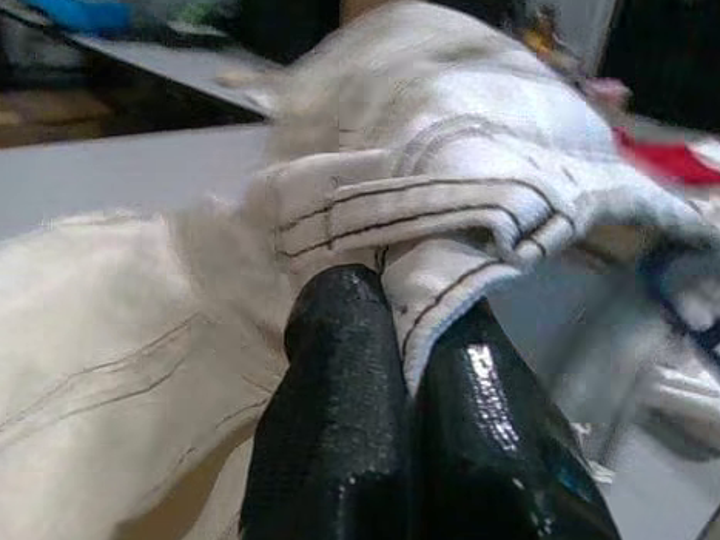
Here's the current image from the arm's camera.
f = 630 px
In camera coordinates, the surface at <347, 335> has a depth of 7 centimetres.
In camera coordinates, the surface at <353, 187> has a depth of 10 centimetres.
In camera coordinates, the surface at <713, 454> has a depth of 36 centimetres.
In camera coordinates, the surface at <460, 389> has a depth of 6 centimetres.
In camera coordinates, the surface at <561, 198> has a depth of 9 centimetres.
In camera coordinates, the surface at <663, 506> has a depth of 32 centimetres.
